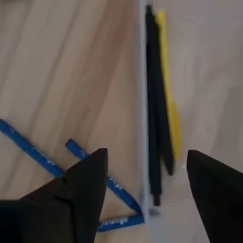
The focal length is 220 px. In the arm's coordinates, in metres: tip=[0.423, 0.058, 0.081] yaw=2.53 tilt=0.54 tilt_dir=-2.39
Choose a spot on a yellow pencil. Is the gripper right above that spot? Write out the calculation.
Yellow pencil: at (169, 101)
Where the gripper would land: (131, 162)
Error right in the image ≈ 0.034 m
Error up in the image ≈ 0.056 m
Image right, in the arm's axes = (cos(yaw), sin(yaw)) = (cos(2.53), sin(2.53)) = (-0.819, 0.574)
Image up, in the arm's axes = (-sin(yaw), cos(yaw)) = (-0.574, -0.819)
Move = error right × image right + error up × image up = 0.034 × (-0.819, 0.574) + 0.056 × (-0.574, -0.819) = (-0.060, -0.026) m
Target = tip + move = (0.423, 0.058) + (-0.060, -0.026) = (0.363, 0.032) m
Distance to move = √((-0.060)² + (-0.026)²) = 0.065 m
Lined up (within 0.02 m)? 0.065 ≥ 0.02, so no
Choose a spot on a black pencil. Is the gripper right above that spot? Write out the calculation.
Black pencil: at (152, 107)
Where the gripper would land: (131, 162)
Error right in the image ≈ 0.018 m
Error up in the image ≈ 0.048 m
Image right, in the arm's axes = (cos(yaw), sin(yaw)) = (cos(2.53), sin(2.53)) = (-0.819, 0.574)
Image up, in the arm's axes = (-sin(yaw), cos(yaw)) = (-0.574, -0.819)
Move = error right × image right + error up × image up = 0.018 × (-0.819, 0.574) + 0.048 × (-0.574, -0.819) = (-0.042, -0.029) m
Target = tip + move = (0.423, 0.058) + (-0.042, -0.029) = (0.381, 0.029) m
Distance to move = √((-0.042)² + (-0.029)²) = 0.051 m
Lined up (within 0.02 m)? 0.051 ≥ 0.02, so no
